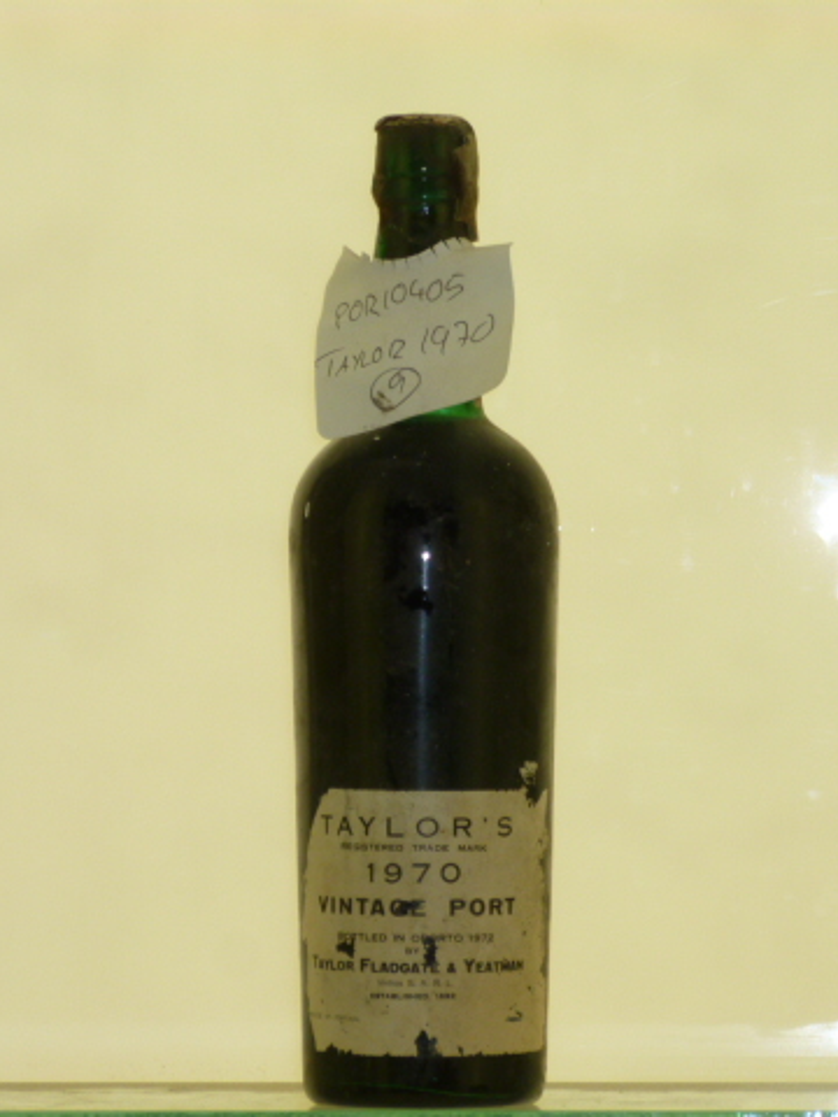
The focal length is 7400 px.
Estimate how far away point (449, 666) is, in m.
2.174
